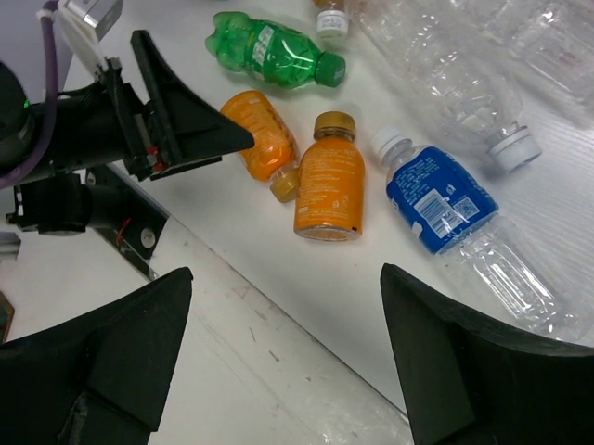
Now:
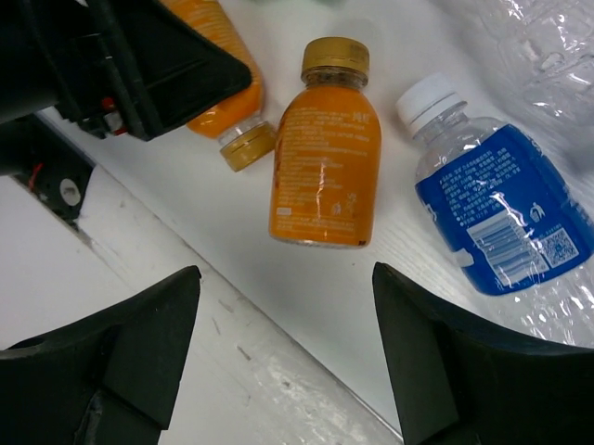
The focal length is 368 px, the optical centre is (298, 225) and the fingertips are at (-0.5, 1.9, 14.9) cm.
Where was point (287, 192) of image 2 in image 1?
[305, 197]
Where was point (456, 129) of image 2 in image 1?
[404, 153]
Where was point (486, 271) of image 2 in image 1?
[430, 232]
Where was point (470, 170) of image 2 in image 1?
[410, 170]
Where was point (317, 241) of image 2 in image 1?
[325, 226]
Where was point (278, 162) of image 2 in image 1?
[300, 182]
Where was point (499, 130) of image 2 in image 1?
[426, 149]
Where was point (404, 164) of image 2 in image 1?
[380, 185]
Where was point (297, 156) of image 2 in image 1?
[311, 175]
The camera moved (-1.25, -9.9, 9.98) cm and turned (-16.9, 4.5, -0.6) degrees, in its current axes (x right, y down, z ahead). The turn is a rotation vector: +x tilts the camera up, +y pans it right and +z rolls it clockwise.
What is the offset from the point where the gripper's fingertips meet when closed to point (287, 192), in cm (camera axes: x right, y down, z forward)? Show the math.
Same point in image 1: (305, 197)
Lens distortion: small
With the camera's turn undone = (305, 197) rotated by (16.9, -4.5, 0.6) degrees = (276, 82)
Parallax in y = 82 − 192 = -110 px
Pixels from centre = 82 − 225 = -143 px
Depth = (focal length × move down − pixels from centre × move ahead) / parallax = (368 × (-9.9) − (-143) × 9.98) / (-110) = (-3643.2 − (-1427.14)) / (-110) = -2216.06 / (-110) = 20.1 cm
Right of the camera = (x − centre x) × depth / focal length = (287 − 298) × 20.1 / 368 = -0.6 cm
Down from the camera = (y − centre y) × depth / focal length = (192 − 225) × 20.1 / 368 = -1.8 cm
Offset = (right, down, depth) − fingertips = (-0.6, -1.8, 20.1) − (-0.5, 1.9, 14.9) = (-0.1, -3.7, 5.2) cm
Between the fingers? no
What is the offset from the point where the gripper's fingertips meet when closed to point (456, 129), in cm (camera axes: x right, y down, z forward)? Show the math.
Same point in image 1: (404, 153)
Lens distortion: small
With the camera's turn undone = (404, 153) rotated by (16.9, -4.5, 0.6) degrees = (384, 34)
Parallax in y = 34 − 129 = -95 px
Pixels from centre = 34 − 225 = -191 px
Depth = (focal length × move down − pixels from centre × move ahead) / parallax = (368 × (-9.9) − (-191) × 9.98) / (-95) = (-3643.2 − (-1906.18)) / (-95) = -1737.02 / (-95) = 18.3 cm
Right of the camera = (x − centre x) × depth / focal length = (456 − 298) × 18.3 / 368 = 7.9 cm
Down from the camera = (y − centre y) × depth / focal length = (129 − 225) × 18.3 / 368 = -4.8 cm
Offset = (right, down, depth) − fingertips = (7.9, -4.8, 18.3) − (-0.5, 1.9, 14.9) = (8.4, -6.7, 3.4) cm
Between the fingers? no
